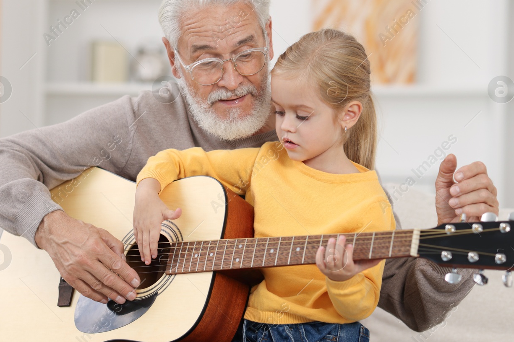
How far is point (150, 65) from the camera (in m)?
3.578
